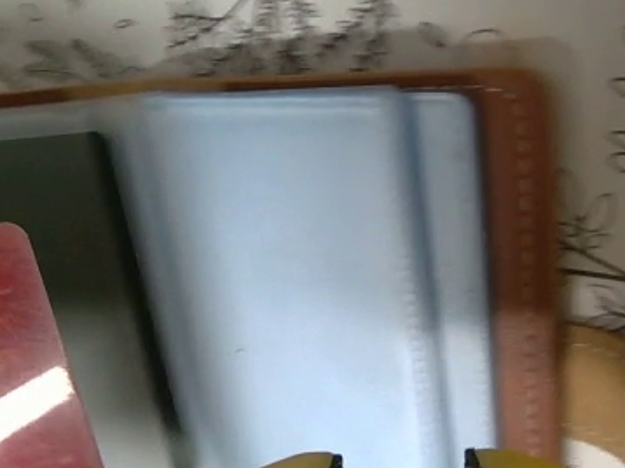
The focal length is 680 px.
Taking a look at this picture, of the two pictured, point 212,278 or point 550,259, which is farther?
point 212,278

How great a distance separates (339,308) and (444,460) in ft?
0.109

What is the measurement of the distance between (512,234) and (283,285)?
43mm

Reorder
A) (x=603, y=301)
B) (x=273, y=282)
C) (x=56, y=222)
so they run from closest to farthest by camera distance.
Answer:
(x=603, y=301), (x=273, y=282), (x=56, y=222)

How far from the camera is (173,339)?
0.483 ft

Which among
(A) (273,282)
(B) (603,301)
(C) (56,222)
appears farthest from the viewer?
(C) (56,222)

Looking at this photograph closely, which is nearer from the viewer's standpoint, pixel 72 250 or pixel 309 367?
pixel 309 367

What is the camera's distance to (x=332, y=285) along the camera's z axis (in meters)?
0.119

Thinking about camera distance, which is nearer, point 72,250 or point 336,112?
point 336,112

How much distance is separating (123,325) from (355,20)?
8.4 cm

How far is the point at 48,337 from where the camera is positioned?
119 mm

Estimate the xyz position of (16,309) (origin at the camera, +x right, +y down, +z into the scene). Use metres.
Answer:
(-0.048, 0.012, 0.117)

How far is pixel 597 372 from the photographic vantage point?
0.340ft

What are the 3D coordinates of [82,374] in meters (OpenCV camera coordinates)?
(-0.052, 0.032, 0.163)

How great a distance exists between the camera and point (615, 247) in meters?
0.097

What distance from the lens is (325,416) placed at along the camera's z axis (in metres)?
0.132

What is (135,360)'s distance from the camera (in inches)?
6.15

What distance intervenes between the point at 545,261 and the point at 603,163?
0.017m

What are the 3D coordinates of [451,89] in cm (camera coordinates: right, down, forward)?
(2.1, -2.1, 9.9)

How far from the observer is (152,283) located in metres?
0.145

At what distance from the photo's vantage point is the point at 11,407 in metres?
0.121

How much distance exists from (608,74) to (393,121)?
0.032 m

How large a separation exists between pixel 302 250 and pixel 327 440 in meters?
0.040
